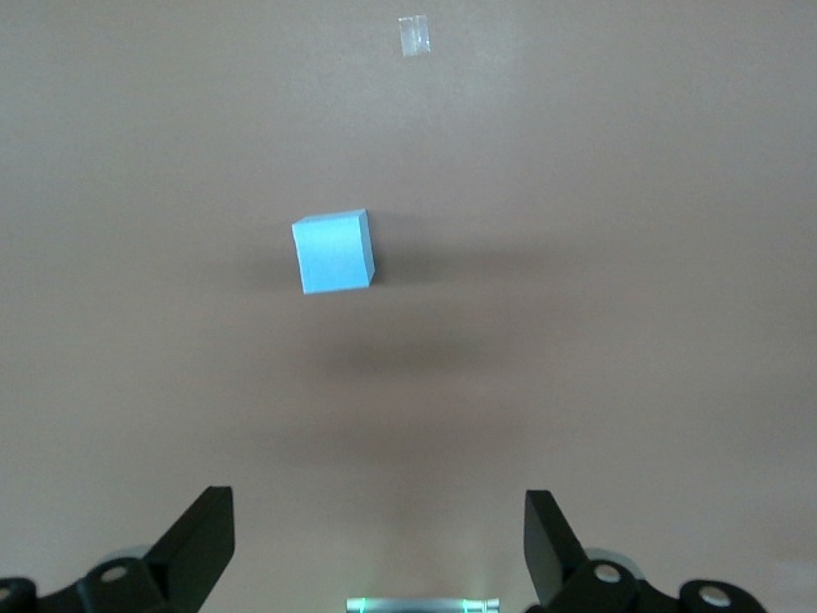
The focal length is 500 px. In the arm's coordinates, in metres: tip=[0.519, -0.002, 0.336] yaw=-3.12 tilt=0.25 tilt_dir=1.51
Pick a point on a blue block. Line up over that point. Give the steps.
Blue block: at (333, 243)
Spot straight below the gripper: (407, 259)
Gap right in the image ≈ -0.060 m
Gap up in the image ≈ 0.029 m
Image right, in the arm's axes = (cos(yaw), sin(yaw)) = (cos(-3.12), sin(-3.12)) = (-1.000, -0.022)
Image up, in the arm's axes = (-sin(yaw), cos(yaw)) = (0.022, -1.000)
Move = gap right · image right + gap up · image up = -0.060 · (-1.000, -0.022) + 0.029 · (0.022, -1.000) = (0.061, -0.028) m
Goal = tip + move = (0.519, -0.002) + (0.061, -0.028) = (0.580, -0.030) m
Distance to move = √(0.061² + (-0.028)²) = 0.067 m
Lined up before the move (within 0.02 m)? 0.067 ≥ 0.02, so no
